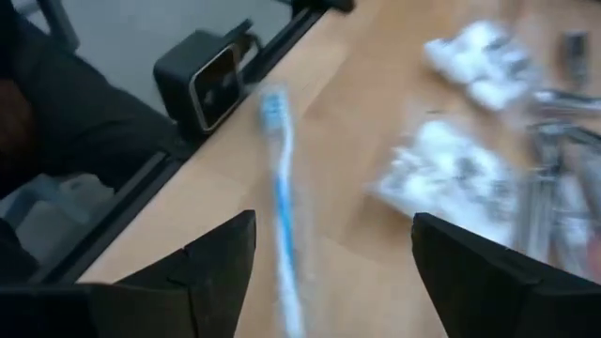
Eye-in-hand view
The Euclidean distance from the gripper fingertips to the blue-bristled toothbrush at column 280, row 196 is 3.2 in.
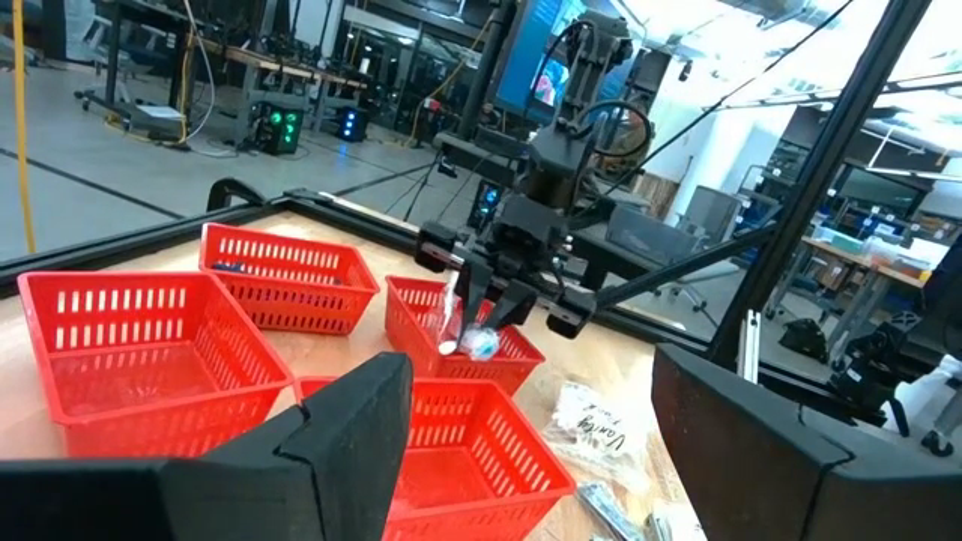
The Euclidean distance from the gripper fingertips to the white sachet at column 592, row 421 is 16.5 in.
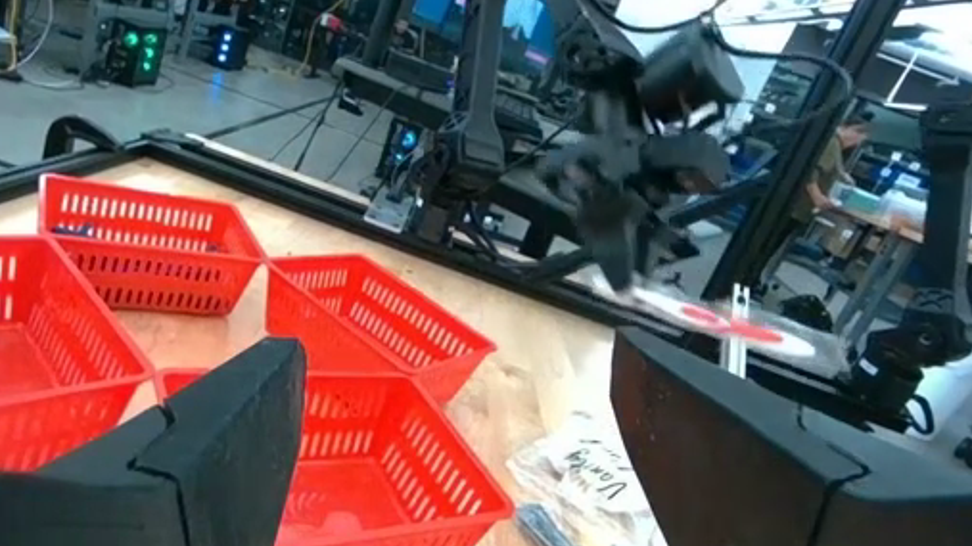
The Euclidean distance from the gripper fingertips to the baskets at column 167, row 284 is 14.8 in.
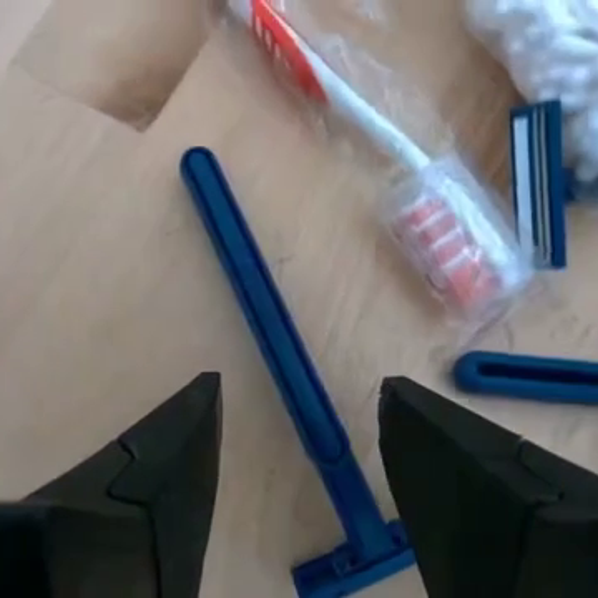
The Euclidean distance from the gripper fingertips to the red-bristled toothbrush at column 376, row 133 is 3.2 in.
